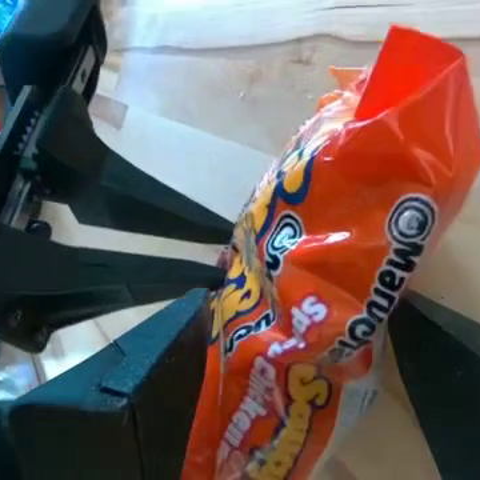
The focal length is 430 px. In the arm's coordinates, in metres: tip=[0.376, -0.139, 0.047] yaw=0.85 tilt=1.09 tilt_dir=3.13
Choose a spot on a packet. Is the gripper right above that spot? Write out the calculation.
Packet: at (351, 228)
Spot straight below the gripper: (310, 314)
Gap right in the picture ≈ 0.024 m
Gap up in the picture ≈ 0.012 m
Picture right, in the arm's axes = (cos(yaw), sin(yaw)) = (cos(0.85), sin(0.85)) = (0.660, 0.751)
Picture up, in the arm's axes = (-sin(yaw), cos(yaw)) = (-0.751, 0.660)
Move = gap right · picture right + gap up · picture up = 0.024 · (0.660, 0.751) + 0.012 · (-0.751, 0.660) = (0.007, 0.026) m
Target = tip + move = (0.376, -0.139) + (0.007, 0.026) = (0.383, -0.113) m
Distance to move = √(0.007² + 0.026²) = 0.027 m
Lined up (within 0.02 m)? 0.027 ≥ 0.02, so no
